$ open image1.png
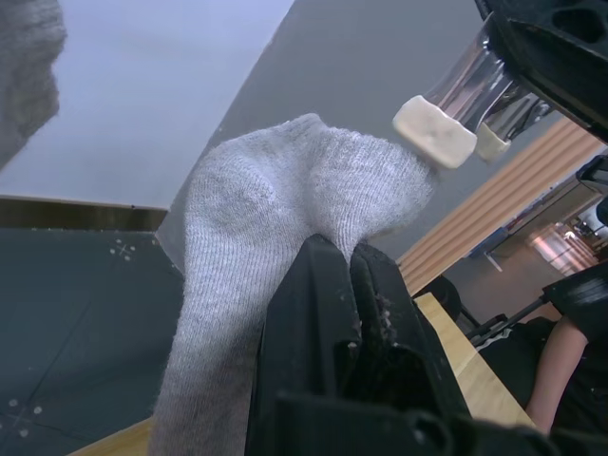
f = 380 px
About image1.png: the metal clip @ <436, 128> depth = 0.09 m
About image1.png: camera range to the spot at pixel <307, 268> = 0.08 m
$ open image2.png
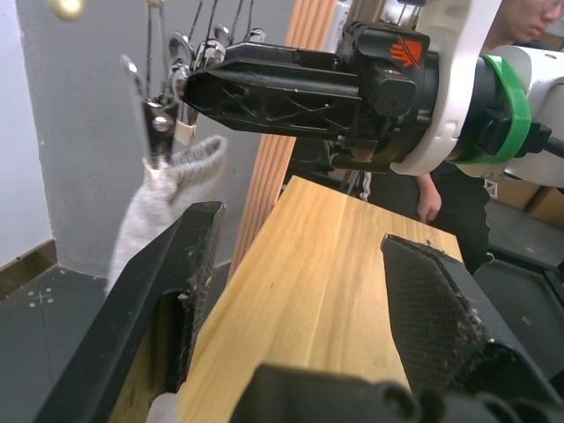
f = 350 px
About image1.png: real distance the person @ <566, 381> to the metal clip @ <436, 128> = 1.05 m
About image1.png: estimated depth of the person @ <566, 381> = 0.88 m
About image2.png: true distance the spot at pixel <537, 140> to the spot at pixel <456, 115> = 0.04 m
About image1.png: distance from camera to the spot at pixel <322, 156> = 0.10 m
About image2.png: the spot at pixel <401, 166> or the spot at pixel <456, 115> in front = The spot at pixel <456, 115>
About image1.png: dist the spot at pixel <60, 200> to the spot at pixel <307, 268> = 0.91 m
